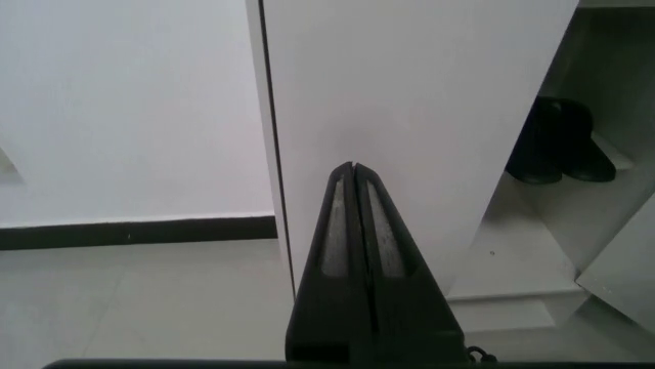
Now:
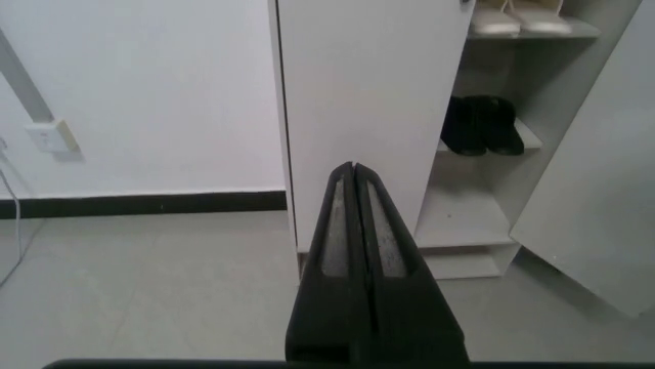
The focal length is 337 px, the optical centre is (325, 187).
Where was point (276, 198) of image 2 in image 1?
[268, 225]
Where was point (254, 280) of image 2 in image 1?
[239, 336]
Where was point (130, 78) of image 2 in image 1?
[69, 77]
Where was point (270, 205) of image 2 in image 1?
[261, 233]
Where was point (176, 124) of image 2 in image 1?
[137, 137]
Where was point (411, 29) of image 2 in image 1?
out of view
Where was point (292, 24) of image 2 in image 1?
out of view
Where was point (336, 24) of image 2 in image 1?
out of view
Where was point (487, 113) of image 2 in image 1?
[551, 121]
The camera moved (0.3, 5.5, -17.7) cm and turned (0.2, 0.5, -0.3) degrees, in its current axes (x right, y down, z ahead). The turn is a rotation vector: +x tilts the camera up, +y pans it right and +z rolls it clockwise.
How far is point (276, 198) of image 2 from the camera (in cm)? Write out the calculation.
Same point in image 1: (268, 225)
Lens distortion: small
Corrected for the turn = (268, 225) rotated by (-0.2, -0.5, 0.3) degrees = (265, 226)
Disparity in y = 226 - 198 = 28 px
Pixels from centre = 226 - 187 = 39 px
Depth = (focal length * move down - pixels from centre * move ahead) / disparity = (337 * 5.5 - 39 * (-17.7)) / 28 = (1853.5 - (-690.3)) / 28 = 2543.8 / 28 = 90.9 cm
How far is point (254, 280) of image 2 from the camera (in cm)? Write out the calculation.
Same point in image 1: (239, 336)
Lens distortion: small
Corrected for the turn = (239, 336) rotated by (-0.2, -0.5, 0.3) degrees = (235, 337)
Disparity in y = 337 - 280 = 57 px
Pixels from centre = 337 - 187 = 150 px
Depth = (focal length * move down - pixels from centre * move ahead) / disparity = (337 * 5.5 - 150 * (-17.7)) / 57 = (1853.5 - (-2655)) / 57 = 4508.5 / 57 = 79.1 cm
